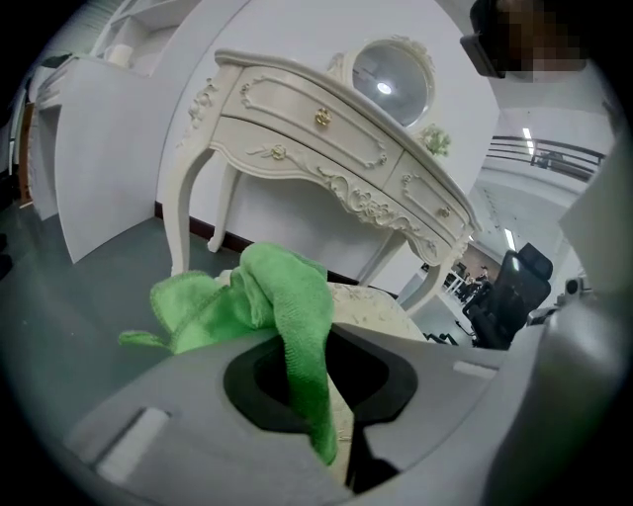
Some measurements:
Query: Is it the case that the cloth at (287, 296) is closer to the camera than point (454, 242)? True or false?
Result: true
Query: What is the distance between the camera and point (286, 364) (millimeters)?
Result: 74 millimeters
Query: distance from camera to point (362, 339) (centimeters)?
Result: 7.5 centimeters
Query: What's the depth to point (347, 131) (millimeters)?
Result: 260 millimeters
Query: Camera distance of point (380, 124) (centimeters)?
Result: 25.4 centimeters
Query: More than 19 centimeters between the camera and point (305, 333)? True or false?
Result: false
